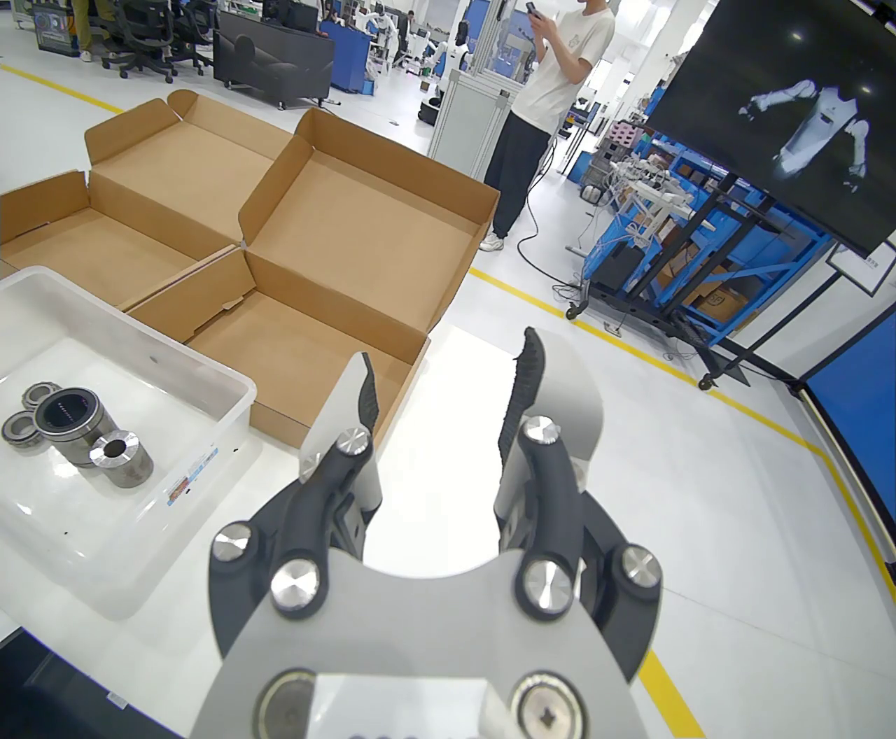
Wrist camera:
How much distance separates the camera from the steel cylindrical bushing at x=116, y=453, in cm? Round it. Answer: 30
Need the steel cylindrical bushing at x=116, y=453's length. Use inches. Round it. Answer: 2
